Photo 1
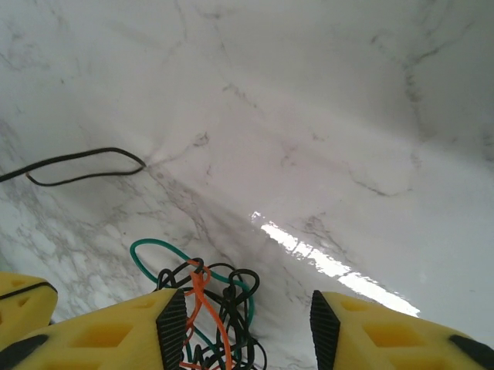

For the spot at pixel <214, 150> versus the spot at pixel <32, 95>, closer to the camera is the spot at pixel <214, 150>.
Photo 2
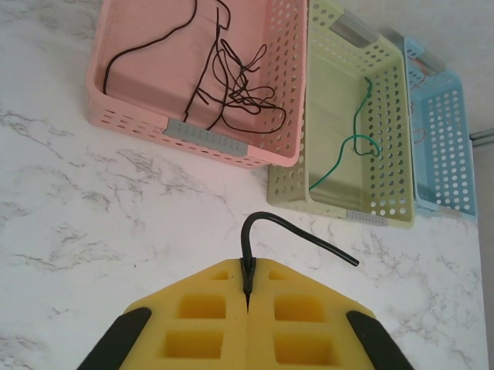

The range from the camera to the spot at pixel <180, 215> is 32.8cm.
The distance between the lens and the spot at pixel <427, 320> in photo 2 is 54.5cm.
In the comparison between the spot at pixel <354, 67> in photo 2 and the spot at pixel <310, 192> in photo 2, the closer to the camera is the spot at pixel <310, 192> in photo 2.
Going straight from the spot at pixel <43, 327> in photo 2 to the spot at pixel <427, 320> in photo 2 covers 59.8cm.
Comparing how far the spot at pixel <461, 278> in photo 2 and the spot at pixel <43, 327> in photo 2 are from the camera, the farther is the spot at pixel <461, 278> in photo 2.
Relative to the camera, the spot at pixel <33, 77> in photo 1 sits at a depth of 25.3cm.
